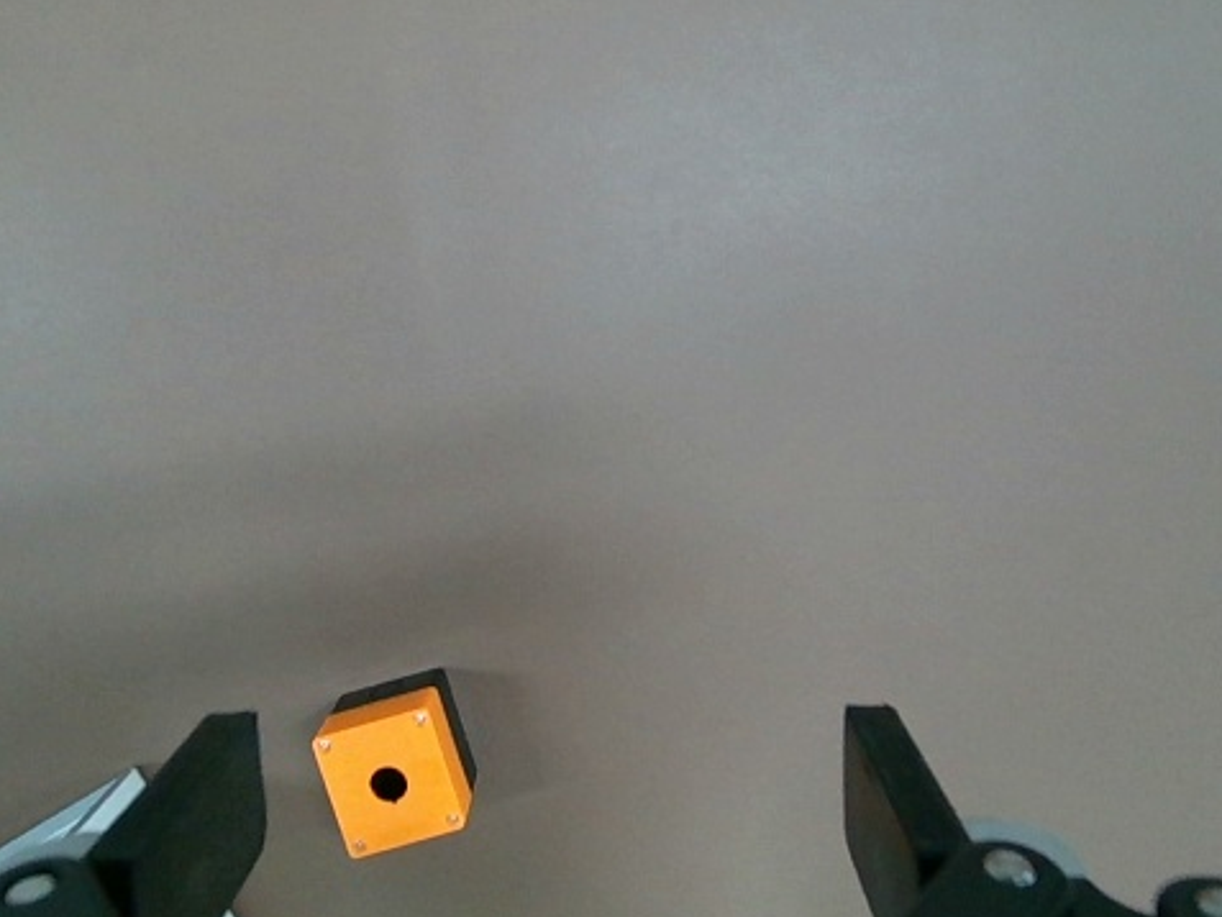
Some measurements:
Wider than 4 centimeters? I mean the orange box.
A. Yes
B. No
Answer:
A
